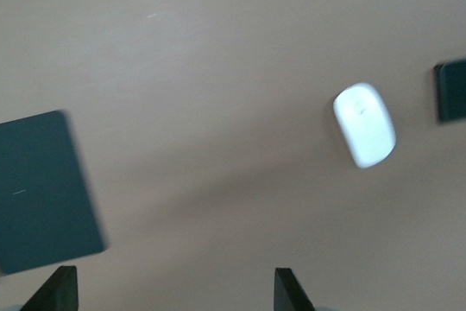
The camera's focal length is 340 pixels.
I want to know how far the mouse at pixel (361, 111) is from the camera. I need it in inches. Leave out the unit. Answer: 17.6
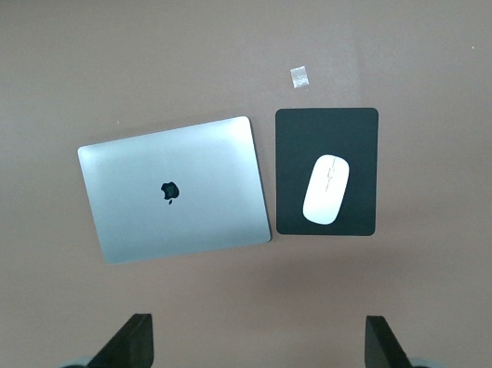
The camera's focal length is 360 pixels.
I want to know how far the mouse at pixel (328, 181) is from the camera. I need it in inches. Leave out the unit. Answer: 23.0
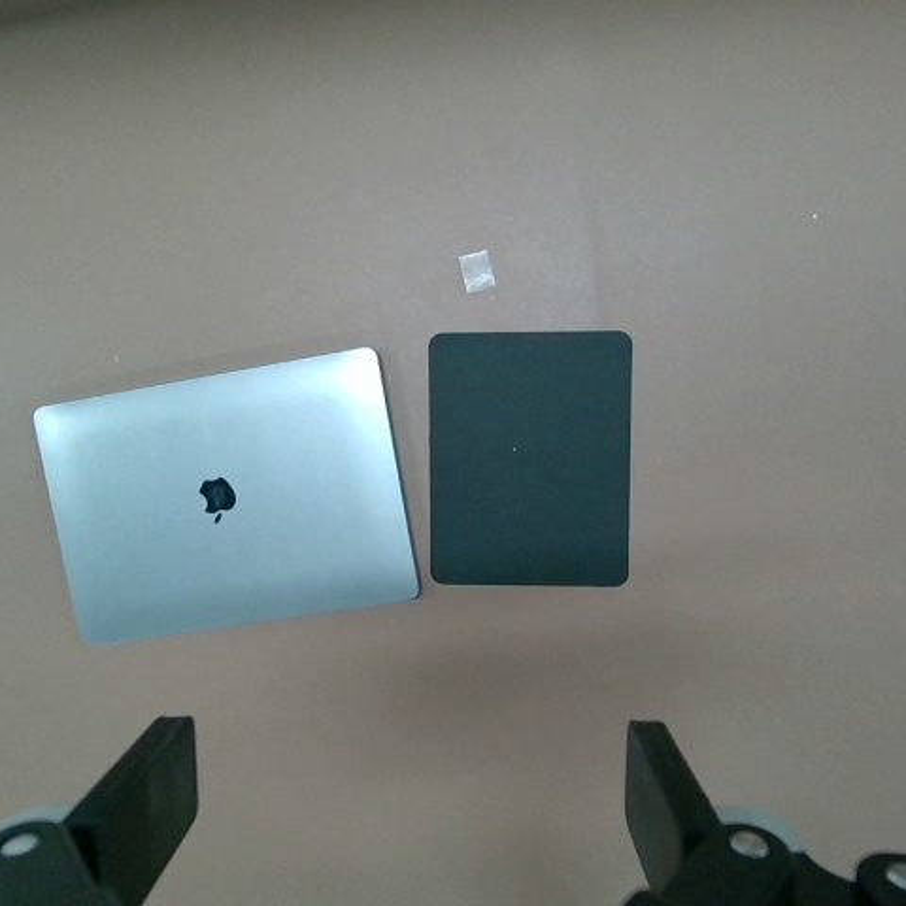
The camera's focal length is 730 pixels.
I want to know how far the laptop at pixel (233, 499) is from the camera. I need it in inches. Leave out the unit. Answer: 23.9
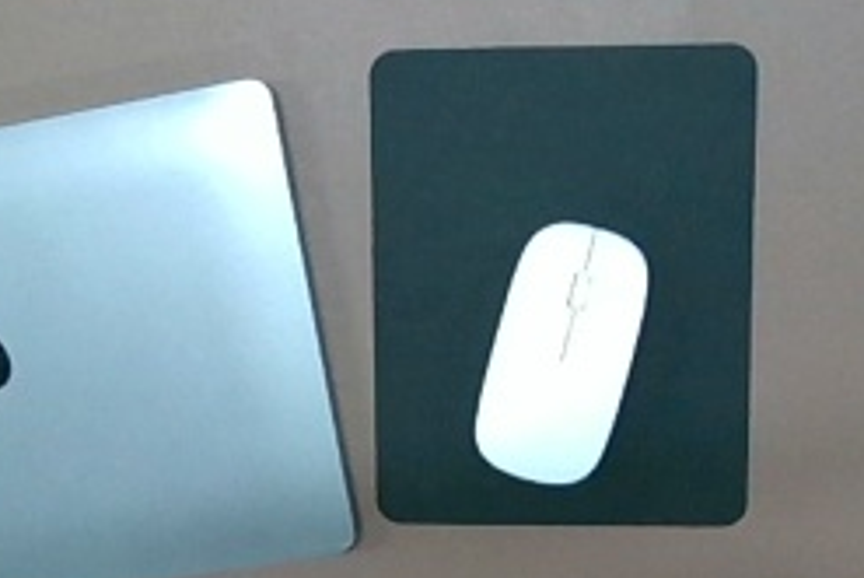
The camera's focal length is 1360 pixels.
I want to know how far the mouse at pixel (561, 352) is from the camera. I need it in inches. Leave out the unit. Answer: 23.1
